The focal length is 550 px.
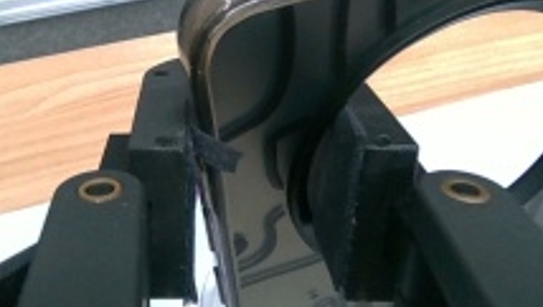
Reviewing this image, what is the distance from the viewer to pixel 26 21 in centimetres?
110.5

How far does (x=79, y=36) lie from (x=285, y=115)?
1.12 meters

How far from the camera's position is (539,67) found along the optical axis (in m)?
0.38

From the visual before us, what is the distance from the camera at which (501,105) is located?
334 millimetres

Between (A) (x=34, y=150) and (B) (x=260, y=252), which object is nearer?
(B) (x=260, y=252)

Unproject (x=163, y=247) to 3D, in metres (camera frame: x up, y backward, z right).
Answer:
(-0.014, -0.082, -0.016)

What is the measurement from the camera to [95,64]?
32.0cm

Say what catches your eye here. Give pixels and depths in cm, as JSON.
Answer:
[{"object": "dark phone case", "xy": [295, 46], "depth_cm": 8.5}]

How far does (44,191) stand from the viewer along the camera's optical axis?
0.28m

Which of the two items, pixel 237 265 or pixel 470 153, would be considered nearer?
pixel 237 265

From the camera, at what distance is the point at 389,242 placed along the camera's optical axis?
0.09 m

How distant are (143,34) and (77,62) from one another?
2.820 ft

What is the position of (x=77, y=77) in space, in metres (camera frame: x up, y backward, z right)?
(0.045, -0.313, -0.116)

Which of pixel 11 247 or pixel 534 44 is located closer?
pixel 11 247

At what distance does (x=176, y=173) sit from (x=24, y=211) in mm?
206

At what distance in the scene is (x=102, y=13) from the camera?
3.765 feet

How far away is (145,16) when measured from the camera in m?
1.16

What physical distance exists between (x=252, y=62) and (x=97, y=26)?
3.736ft
